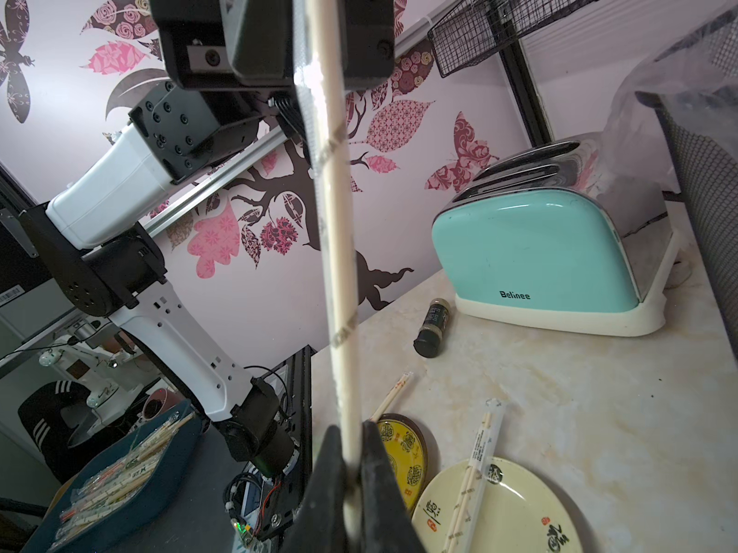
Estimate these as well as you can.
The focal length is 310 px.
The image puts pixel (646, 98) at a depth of 21.3 centimeters.
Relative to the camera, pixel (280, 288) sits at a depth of 75.8 centimeters.
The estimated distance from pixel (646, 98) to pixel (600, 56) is 46.3 centimeters.
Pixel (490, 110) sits 72.5 centimeters from the camera.
